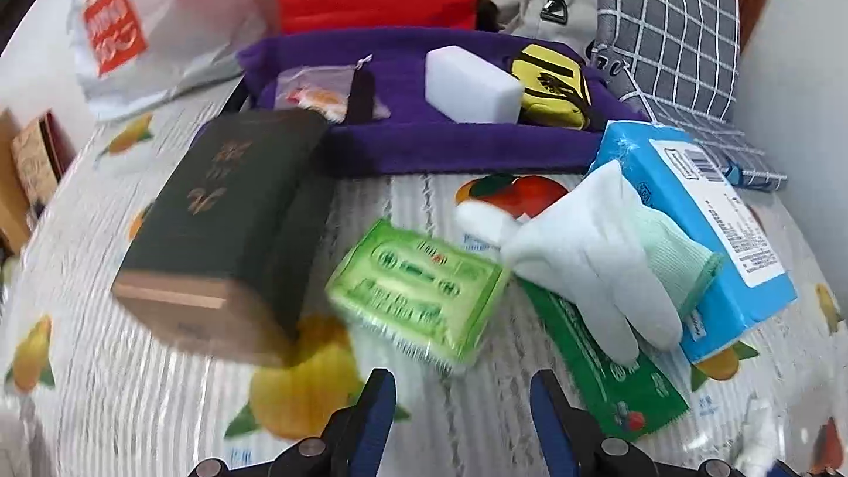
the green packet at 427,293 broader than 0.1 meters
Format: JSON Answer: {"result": false}
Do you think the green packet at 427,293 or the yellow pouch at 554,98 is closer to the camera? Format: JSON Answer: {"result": "green packet"}
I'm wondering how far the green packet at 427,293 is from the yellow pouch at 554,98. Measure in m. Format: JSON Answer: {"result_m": 0.220}
